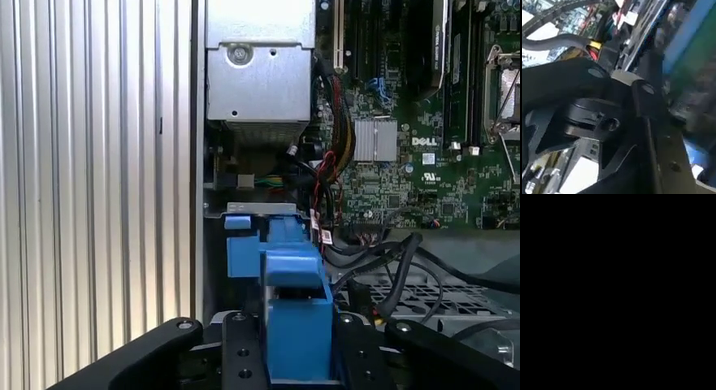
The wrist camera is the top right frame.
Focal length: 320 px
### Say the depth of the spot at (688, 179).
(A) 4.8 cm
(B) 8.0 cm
(B) 8.0 cm

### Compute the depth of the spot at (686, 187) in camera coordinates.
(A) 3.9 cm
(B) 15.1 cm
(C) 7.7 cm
(C) 7.7 cm

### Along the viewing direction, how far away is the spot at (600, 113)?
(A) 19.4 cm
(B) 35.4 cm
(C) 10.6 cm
(C) 10.6 cm

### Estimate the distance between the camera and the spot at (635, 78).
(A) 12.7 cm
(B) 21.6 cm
(A) 12.7 cm

